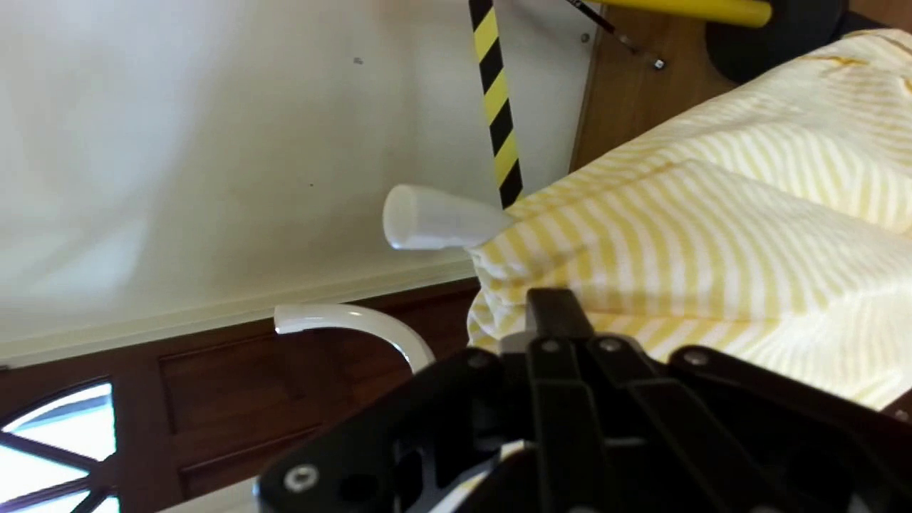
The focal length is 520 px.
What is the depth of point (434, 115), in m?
1.61
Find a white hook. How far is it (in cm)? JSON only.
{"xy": [442, 219], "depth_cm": 15.1}
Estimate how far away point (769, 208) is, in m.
0.18
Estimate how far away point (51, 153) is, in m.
1.14
